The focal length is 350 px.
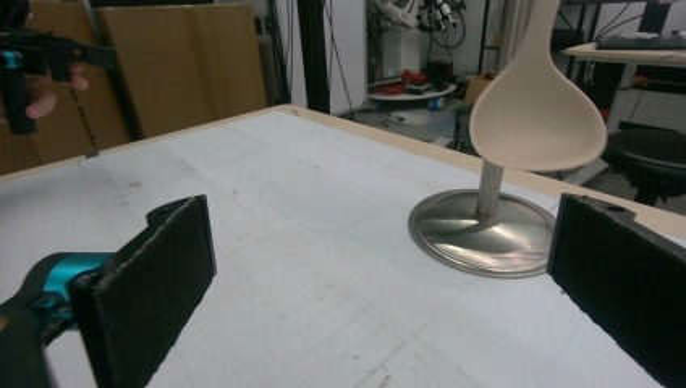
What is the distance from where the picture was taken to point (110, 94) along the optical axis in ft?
5.32

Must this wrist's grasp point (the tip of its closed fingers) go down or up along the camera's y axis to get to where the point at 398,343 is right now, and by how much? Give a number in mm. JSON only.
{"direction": "down", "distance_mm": 94}

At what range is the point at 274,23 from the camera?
4.950ft

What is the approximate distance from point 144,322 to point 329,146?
1.696ft

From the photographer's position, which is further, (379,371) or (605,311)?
(379,371)

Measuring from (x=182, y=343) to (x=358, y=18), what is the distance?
103.29 inches

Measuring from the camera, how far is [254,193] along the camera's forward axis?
44.1 centimetres

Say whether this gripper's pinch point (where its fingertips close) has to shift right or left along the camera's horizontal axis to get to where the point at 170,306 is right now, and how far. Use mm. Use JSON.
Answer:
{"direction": "left", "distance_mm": 44}

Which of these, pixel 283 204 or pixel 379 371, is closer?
pixel 379 371

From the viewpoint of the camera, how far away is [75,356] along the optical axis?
24.2 centimetres

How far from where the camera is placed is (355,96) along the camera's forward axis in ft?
8.86

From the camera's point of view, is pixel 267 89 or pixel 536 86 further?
pixel 267 89

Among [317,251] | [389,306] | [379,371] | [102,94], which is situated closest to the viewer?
[379,371]

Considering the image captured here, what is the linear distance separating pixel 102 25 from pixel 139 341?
1.95m

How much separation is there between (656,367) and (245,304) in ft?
0.84

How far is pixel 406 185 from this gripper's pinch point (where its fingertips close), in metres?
0.33

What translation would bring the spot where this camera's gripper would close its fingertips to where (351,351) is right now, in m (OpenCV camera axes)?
(-0.003, 0.098, 0.120)

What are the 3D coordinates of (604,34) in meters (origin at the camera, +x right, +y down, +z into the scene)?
(1.915, -1.164, 2.553)

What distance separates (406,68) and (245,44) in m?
1.64

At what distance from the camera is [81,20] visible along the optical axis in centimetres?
150.7

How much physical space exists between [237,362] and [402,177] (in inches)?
11.81

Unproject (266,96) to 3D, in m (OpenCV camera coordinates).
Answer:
(-0.470, -0.600, 2.163)

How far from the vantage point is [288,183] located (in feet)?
1.51

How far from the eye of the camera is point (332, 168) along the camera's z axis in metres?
0.49

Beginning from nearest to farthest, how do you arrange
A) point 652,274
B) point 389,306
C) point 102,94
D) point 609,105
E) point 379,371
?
point 652,274 → point 379,371 → point 389,306 → point 102,94 → point 609,105

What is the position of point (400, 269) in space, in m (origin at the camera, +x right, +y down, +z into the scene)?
(0.049, 0.065, 0.300)

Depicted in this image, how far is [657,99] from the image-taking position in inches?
60.82
